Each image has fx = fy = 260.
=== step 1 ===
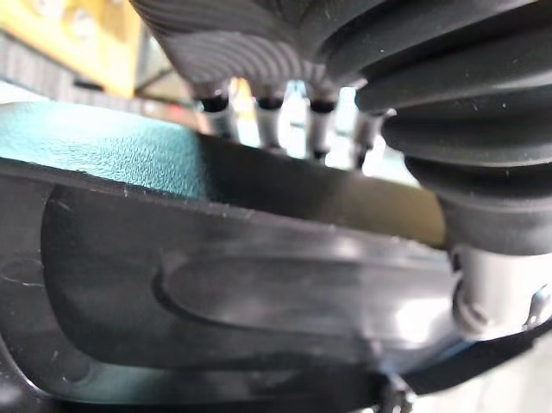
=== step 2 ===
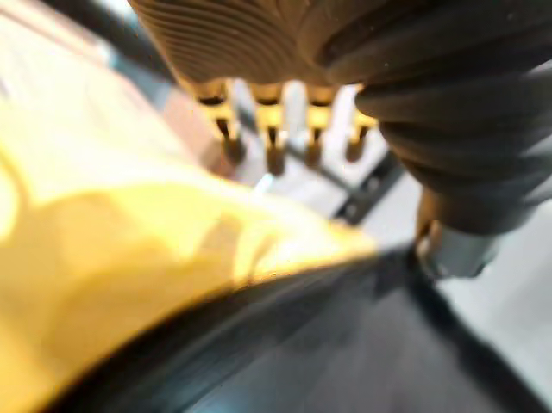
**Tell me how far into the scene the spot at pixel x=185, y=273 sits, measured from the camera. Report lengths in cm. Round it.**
8

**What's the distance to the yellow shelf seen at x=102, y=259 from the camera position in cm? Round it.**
8

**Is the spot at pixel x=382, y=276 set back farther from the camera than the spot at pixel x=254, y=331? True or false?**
True.

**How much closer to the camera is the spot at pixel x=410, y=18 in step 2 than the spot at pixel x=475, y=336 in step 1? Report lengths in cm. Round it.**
4

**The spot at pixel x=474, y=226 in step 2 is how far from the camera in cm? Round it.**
8

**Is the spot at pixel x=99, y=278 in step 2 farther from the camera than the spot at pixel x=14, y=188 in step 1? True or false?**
False.

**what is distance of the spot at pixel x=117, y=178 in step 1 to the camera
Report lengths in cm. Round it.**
6

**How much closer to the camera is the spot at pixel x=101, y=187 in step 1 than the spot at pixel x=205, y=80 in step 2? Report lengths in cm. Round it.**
2

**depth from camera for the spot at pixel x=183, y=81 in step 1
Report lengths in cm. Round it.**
9

